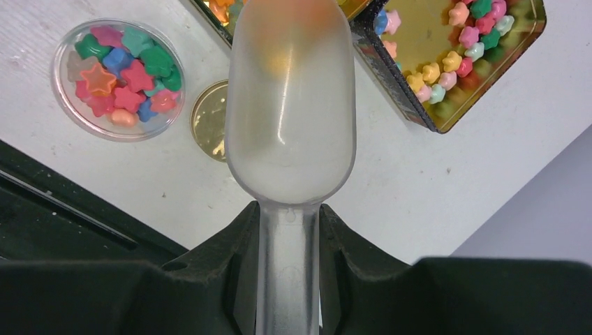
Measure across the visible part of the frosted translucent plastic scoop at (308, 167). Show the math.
Physical span ≈ 5.1 cm
Edges: (230, 167), (351, 167)
Apparent span = 351 − 230 = 121 px
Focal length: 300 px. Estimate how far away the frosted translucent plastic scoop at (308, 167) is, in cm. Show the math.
Distance from the camera = focal length × physical span ÷ apparent span = 300 × 5.1 ÷ 121 = 12.6 cm
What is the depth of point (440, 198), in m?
0.479
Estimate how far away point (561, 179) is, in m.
0.554
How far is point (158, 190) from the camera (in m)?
0.307
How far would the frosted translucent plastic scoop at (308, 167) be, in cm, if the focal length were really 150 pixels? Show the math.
Distance from the camera = focal length × physical span ÷ apparent span = 150 × 5.1 ÷ 121 = 6.3 cm
